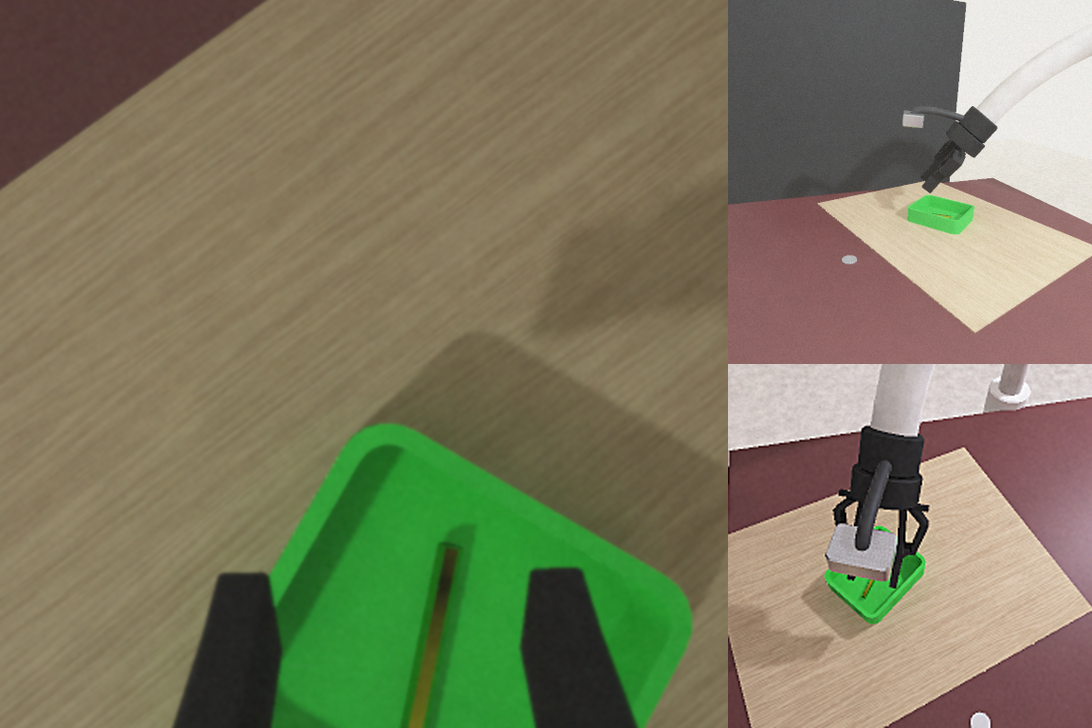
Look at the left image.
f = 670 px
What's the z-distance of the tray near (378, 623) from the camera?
~20.1 cm

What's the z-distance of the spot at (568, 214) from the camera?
~21.6 cm

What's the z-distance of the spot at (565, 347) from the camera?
~21.2 cm

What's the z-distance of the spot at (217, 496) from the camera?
~20.6 cm

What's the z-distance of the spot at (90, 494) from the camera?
~20.5 cm

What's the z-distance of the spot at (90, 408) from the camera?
~20.8 cm

